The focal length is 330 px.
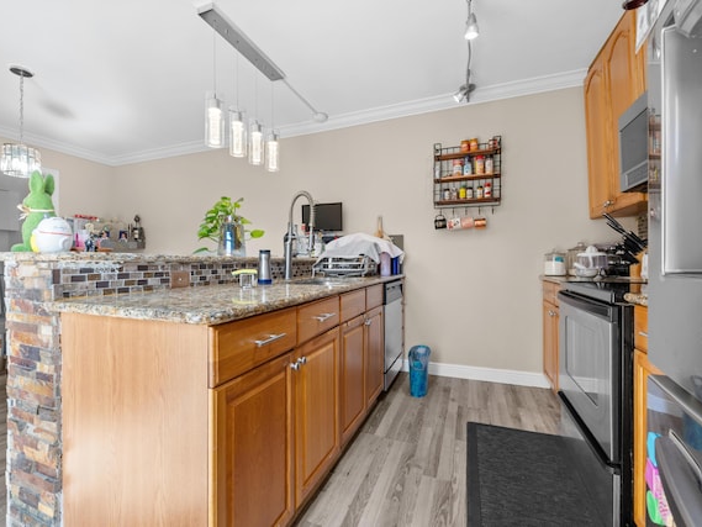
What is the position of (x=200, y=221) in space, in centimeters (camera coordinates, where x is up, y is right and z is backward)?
(55, -197, -422)

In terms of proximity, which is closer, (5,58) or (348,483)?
(348,483)

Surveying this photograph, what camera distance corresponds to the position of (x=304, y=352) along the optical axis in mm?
1304

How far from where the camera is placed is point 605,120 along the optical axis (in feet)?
7.45

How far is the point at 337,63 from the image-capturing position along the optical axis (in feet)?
8.26

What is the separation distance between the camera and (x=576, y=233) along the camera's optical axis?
2.71 meters

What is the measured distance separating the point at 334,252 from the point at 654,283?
2333 millimetres

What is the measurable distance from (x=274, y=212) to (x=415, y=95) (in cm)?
192

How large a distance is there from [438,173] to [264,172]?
6.62ft

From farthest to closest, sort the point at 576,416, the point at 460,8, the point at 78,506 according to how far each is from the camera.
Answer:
1. the point at 460,8
2. the point at 576,416
3. the point at 78,506

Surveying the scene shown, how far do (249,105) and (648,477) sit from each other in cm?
360

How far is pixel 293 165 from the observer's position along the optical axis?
3.67m

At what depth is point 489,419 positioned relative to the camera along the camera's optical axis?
2.24 metres

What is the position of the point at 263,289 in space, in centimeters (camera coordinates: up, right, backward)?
(-12, -42, -156)

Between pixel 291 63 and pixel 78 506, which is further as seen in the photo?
pixel 291 63

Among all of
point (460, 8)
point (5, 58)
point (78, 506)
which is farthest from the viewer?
point (5, 58)

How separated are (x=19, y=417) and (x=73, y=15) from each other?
229 centimetres

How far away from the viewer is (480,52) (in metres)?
2.43

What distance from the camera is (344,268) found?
2687 mm

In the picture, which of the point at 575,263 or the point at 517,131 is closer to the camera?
the point at 575,263

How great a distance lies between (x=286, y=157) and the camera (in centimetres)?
371

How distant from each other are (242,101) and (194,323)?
2.92m

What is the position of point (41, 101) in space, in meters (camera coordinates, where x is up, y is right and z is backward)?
(1.53, -2.93, -3.00)
